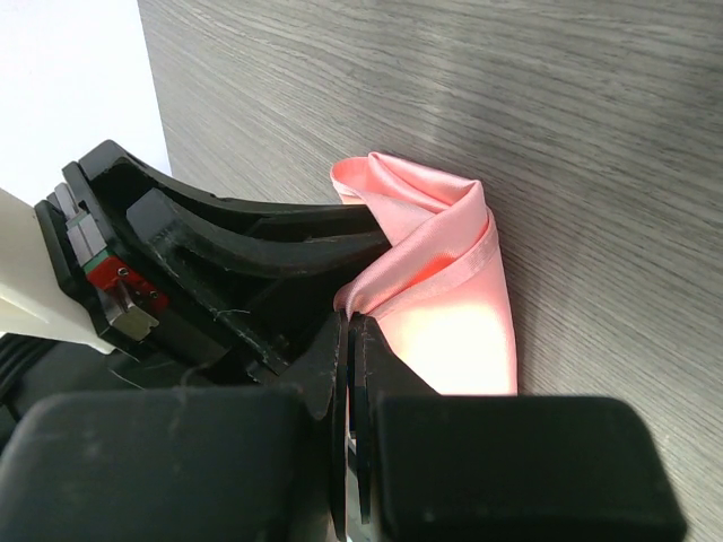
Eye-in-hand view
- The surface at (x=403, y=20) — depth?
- 16.9 cm
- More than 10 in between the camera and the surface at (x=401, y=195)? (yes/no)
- No
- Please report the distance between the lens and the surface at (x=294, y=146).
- 27.0 cm
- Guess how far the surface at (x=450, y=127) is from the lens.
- 16.9 cm
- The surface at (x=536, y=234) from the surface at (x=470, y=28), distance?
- 7.3 cm
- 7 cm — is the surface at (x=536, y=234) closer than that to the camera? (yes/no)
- No
